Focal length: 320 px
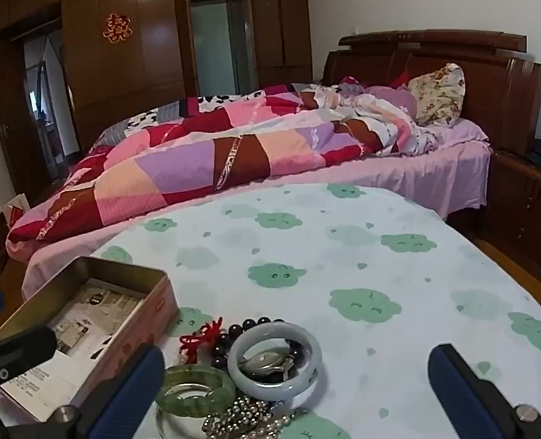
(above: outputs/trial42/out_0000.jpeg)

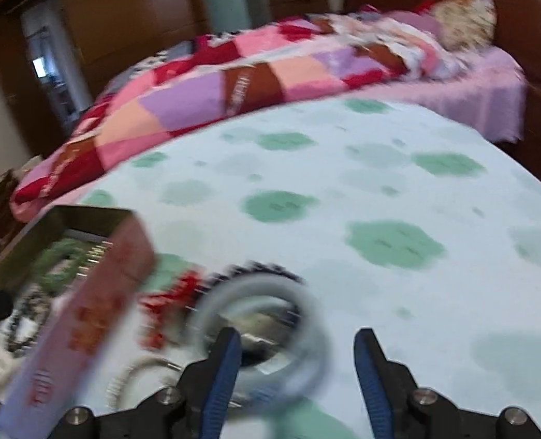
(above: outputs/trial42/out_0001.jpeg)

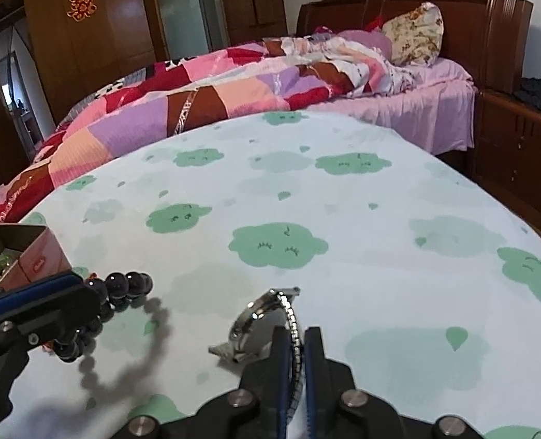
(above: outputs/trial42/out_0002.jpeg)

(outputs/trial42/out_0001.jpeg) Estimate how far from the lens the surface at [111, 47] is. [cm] about 255.0 centimeters
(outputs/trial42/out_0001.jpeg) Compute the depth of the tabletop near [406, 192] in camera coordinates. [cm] about 25.1 centimeters
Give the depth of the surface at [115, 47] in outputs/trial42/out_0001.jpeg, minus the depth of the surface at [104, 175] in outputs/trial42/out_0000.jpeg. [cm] 160.7 centimeters
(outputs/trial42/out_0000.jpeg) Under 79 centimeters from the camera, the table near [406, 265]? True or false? true
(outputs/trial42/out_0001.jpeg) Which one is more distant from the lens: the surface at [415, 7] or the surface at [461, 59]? the surface at [415, 7]
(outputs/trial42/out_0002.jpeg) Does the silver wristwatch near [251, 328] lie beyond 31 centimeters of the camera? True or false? false
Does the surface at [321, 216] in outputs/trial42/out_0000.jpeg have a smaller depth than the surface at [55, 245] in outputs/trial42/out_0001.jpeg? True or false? false
